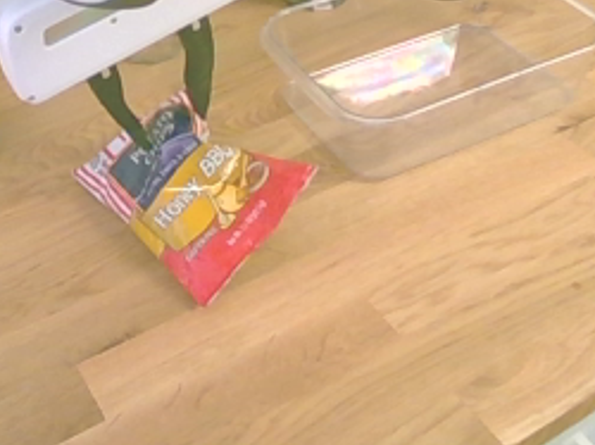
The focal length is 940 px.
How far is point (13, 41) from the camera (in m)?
0.60
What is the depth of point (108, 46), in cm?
63.8
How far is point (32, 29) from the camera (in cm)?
60.0
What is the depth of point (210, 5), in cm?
66.4
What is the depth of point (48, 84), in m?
0.63
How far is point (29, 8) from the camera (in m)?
0.59
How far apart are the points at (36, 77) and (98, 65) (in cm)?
4.5
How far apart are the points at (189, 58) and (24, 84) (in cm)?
13.6
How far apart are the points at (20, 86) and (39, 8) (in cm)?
5.8
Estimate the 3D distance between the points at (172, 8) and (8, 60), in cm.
11.8
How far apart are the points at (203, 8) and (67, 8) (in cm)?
10.4
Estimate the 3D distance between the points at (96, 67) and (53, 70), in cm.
3.2
